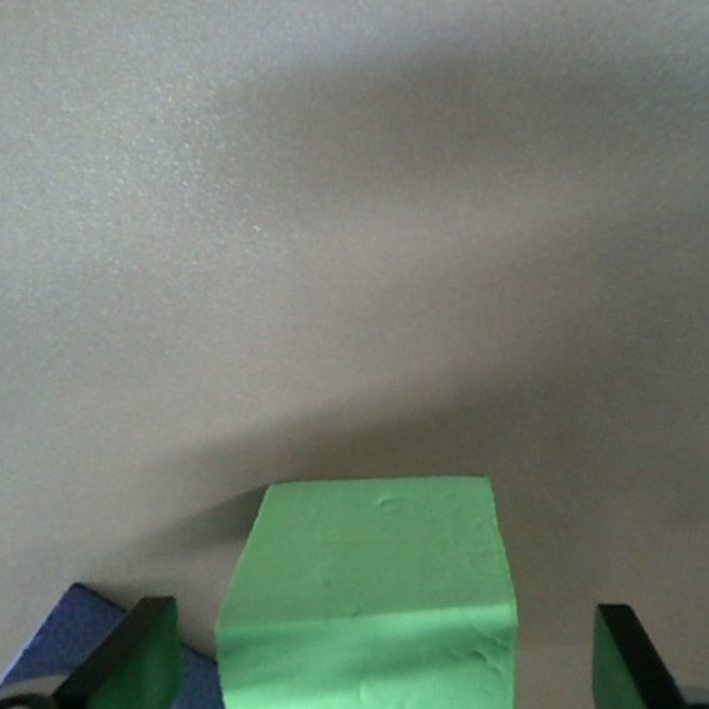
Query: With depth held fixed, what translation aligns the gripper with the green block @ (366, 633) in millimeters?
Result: Adjust 2 mm left and 14 mm up.
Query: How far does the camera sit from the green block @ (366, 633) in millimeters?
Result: Close to 137 mm.
